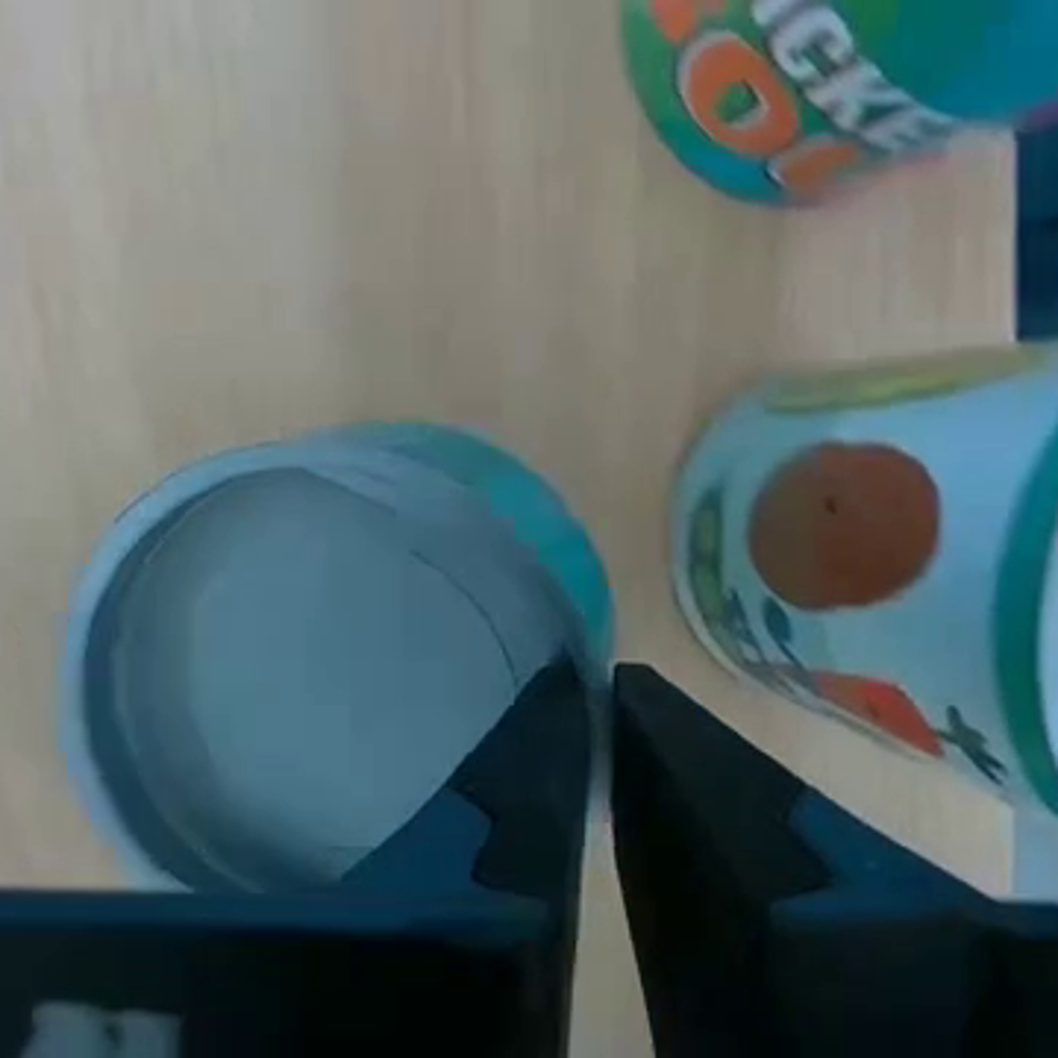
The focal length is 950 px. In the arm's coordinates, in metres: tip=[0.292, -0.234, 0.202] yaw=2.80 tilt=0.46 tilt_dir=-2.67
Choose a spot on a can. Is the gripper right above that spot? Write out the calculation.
Can: at (321, 653)
Spot straight below the gripper: (452, 644)
Offset right in the picture ~ -0.027 m
Offset up in the picture ~ 0.004 m
Picture right, in the arm's axes = (cos(yaw), sin(yaw)) = (cos(2.80), sin(2.80)) = (-0.942, 0.335)
Picture up, in the arm's axes = (-sin(yaw), cos(yaw)) = (-0.335, -0.942)
Move = offset right * picture right + offset up * picture up = -0.027 * (-0.942, 0.335) + 0.004 * (-0.335, -0.942) = (0.024, -0.013) m
Goal = tip + move = (0.292, -0.234) + (0.024, -0.013) = (0.316, -0.247) m
Length of the move = sqrt(0.024**2 + (-0.013)**2) = 0.027 m
Lined up (within 0.02 m)? 0.027 >= 0.02, so no
